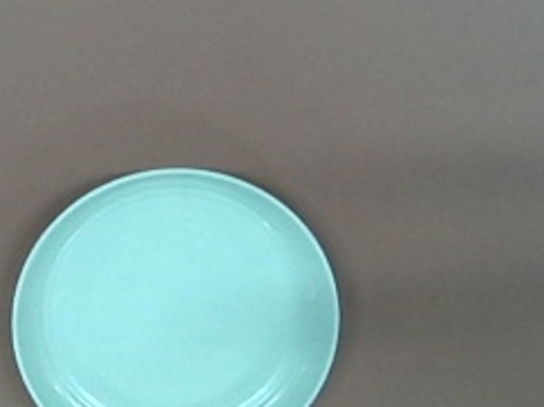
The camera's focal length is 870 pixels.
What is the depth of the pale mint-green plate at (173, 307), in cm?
53.6
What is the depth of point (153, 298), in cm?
54.5
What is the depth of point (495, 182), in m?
0.535
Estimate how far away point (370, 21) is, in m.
0.508
